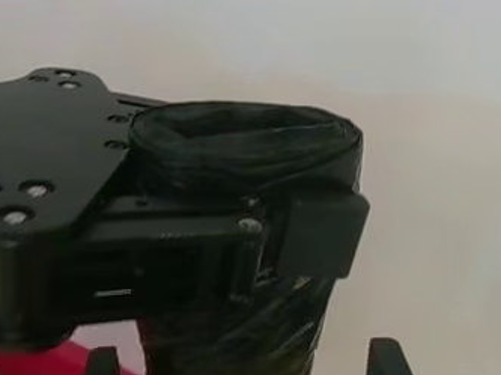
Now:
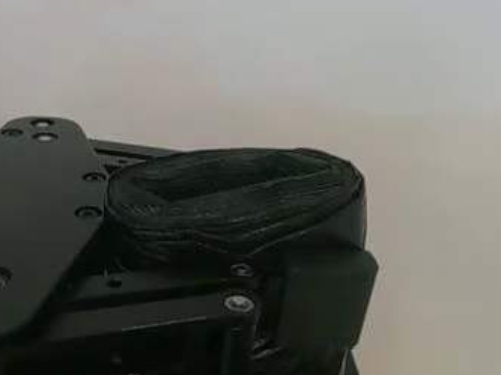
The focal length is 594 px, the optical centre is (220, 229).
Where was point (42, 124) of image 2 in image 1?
[65, 74]
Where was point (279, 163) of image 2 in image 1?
[279, 115]
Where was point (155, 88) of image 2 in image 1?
[157, 59]
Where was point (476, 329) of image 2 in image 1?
[450, 300]
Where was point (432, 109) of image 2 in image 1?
[420, 89]
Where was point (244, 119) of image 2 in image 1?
[241, 93]
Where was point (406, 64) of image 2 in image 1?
[398, 45]
